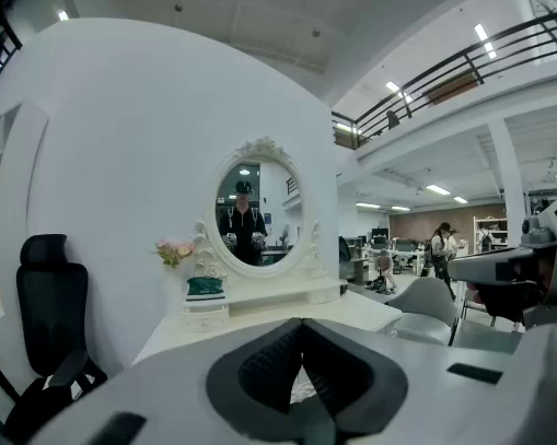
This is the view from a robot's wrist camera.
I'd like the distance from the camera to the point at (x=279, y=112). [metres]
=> 0.928 m.
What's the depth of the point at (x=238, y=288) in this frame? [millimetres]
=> 749 mm.
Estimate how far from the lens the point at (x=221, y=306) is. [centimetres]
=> 60.2 cm.
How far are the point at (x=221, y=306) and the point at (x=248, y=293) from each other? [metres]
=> 0.134 m.
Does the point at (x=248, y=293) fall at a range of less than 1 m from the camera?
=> Yep.
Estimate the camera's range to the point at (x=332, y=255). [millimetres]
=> 948 mm.
